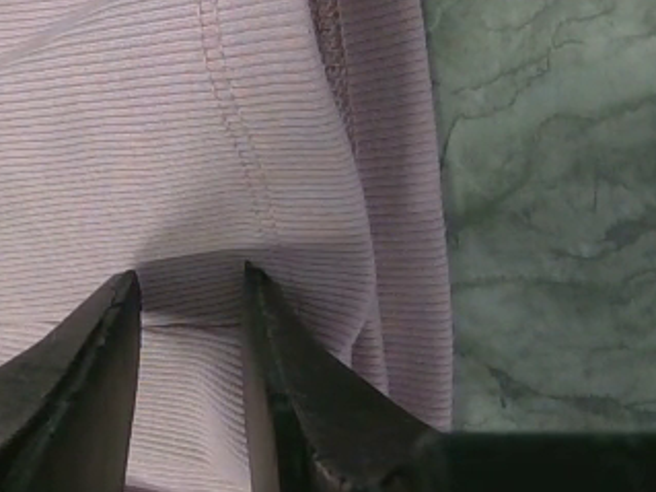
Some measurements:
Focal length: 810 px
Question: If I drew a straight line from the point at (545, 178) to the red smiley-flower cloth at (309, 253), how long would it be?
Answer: red smiley-flower cloth not visible

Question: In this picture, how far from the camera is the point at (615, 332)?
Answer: 13.6 cm

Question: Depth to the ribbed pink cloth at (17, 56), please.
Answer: 14.4 cm

